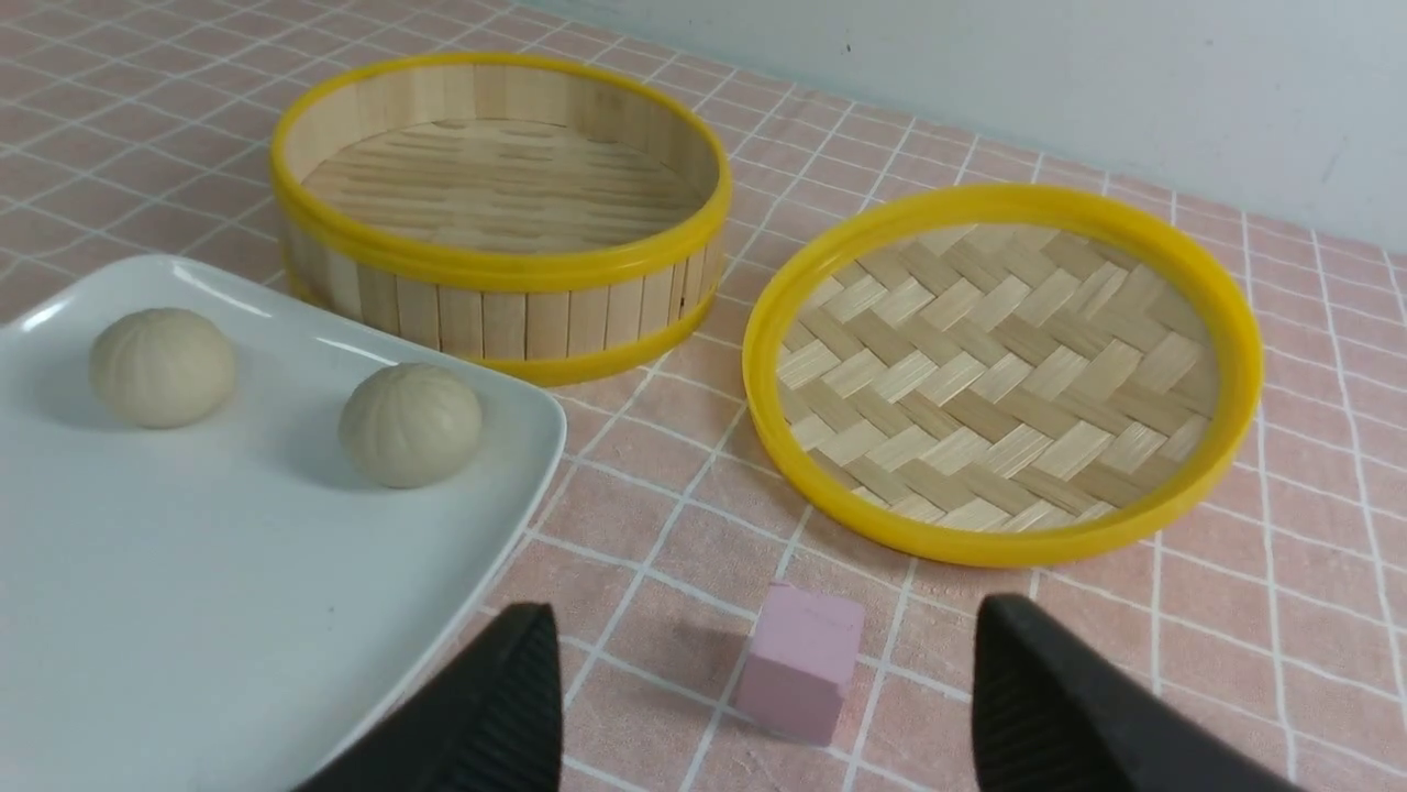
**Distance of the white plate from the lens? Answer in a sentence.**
It's 35.0 cm away.

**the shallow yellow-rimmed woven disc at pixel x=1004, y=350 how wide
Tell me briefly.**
About 21.9 cm.

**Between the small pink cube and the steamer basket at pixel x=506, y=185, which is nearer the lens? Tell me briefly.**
The small pink cube, I think.

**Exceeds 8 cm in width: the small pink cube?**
No.

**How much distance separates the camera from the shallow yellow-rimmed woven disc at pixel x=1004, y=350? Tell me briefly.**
About 48.3 cm from the camera.

